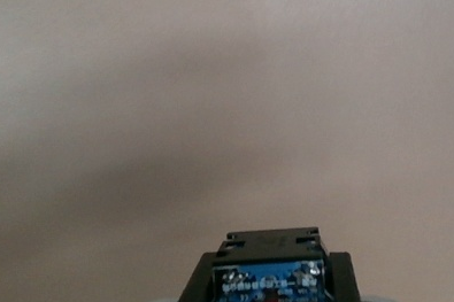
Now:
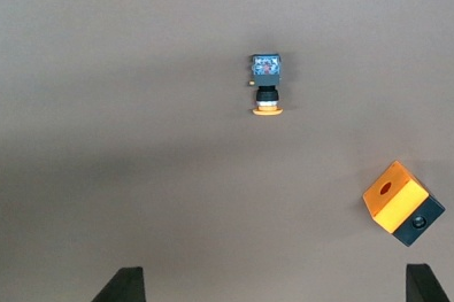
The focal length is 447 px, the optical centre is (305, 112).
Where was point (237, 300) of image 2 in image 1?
out of view
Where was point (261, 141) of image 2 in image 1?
[448, 187]
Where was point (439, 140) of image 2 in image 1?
out of view
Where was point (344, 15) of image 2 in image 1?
out of view
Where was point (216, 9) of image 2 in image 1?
[384, 11]
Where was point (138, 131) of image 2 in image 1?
[282, 192]
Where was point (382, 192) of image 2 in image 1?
out of view
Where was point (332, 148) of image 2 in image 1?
out of view
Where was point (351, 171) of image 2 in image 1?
out of view
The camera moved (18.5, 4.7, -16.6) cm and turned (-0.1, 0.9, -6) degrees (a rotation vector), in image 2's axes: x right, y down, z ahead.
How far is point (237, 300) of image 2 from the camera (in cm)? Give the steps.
Match in image 1: out of view, so can't triangulate
Depth by eye ≈ 66.3 cm
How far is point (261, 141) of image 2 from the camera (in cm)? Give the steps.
Match in image 1: (448, 187)
Lens distortion: small
Corrected for the turn = (448, 187) rotated by (0.1, -0.9, 6) degrees = (432, 200)
Parallax in x = 432 - 261 = 171 px
Pixels from centre = 432 - 305 = 127 px
Depth = (focal length × move right - pixels from centre × move ahead) / parallax = (447 × 18.5 - 127 × (-16.6)) / 171 = (8269.5 - (-2108.2)) / 171 = 10377.7 / 171 = 60.7 cm
